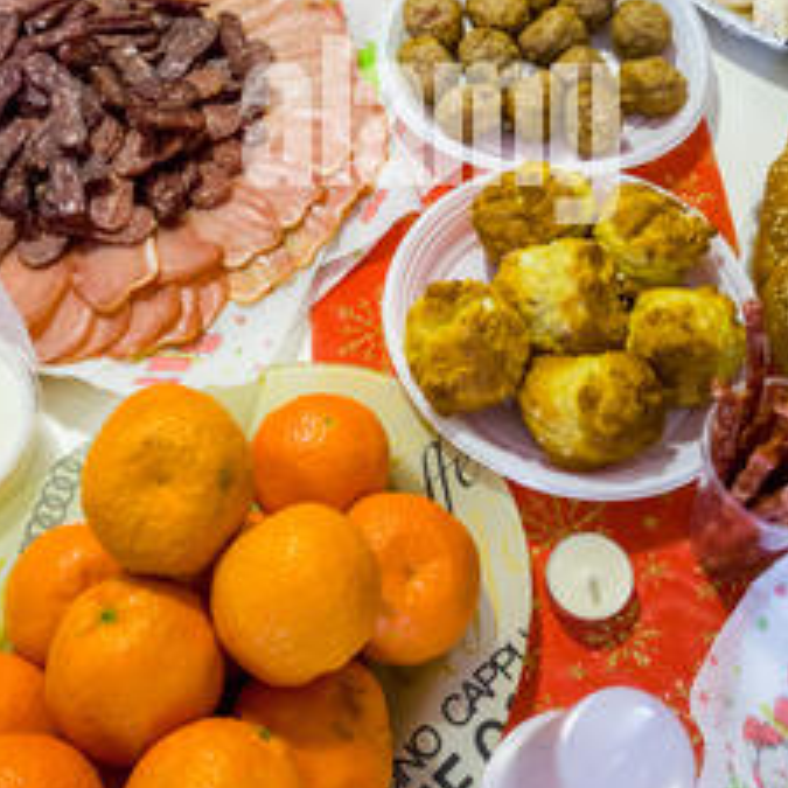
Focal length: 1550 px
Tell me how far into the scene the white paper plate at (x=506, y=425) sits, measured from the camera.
85.9 centimeters
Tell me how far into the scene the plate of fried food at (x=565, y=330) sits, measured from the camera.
83.6 centimeters
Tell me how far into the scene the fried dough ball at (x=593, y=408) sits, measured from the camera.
80.6 centimeters
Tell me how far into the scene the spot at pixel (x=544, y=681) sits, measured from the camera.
78.9 centimeters
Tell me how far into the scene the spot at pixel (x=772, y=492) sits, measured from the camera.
74.5 centimeters
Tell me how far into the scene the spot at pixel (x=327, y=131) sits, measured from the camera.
99.1 centimeters
